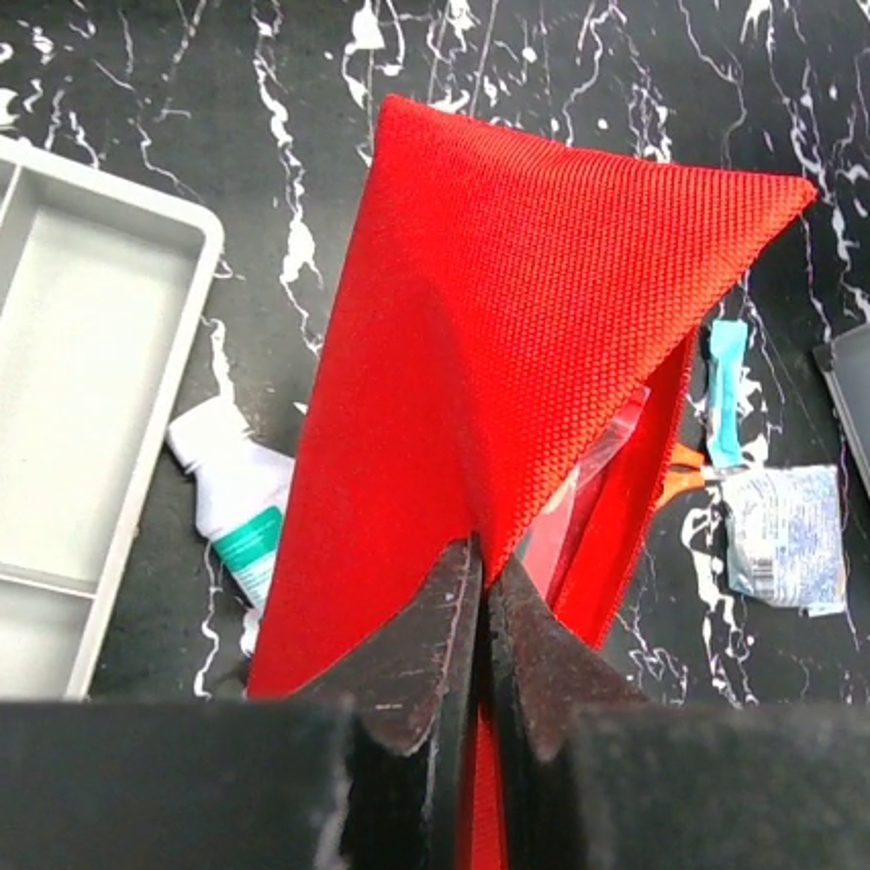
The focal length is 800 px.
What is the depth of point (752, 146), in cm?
43.1
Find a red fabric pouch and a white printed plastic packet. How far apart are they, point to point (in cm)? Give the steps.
Red fabric pouch: at (529, 278), depth ≈ 14.0 cm
White printed plastic packet: at (783, 523), depth ≈ 41.4 cm
Difference in the image plane ≈ 15.7 cm
Depth difference = 41.4 - 14.0 = 27.4 cm
Distance = sqrt(difference in the image plane^2 + depth difference^2) = sqrt(15.7^2 + 27.4^2) = 31.6 cm
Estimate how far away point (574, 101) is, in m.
0.395
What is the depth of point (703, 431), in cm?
40.7
